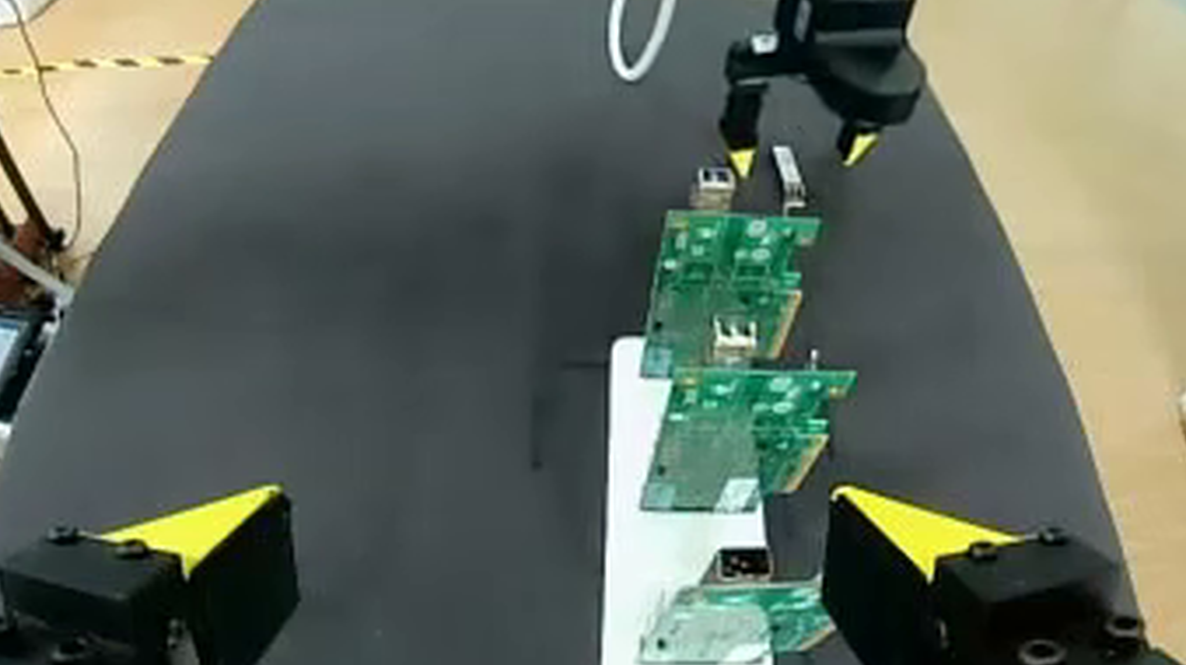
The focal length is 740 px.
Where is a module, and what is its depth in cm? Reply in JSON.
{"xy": [729, 274], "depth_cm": 32.2}
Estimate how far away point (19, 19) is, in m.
2.254
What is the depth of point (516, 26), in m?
0.673
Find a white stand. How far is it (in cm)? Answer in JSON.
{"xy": [659, 554], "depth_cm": 33.8}
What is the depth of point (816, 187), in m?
0.534
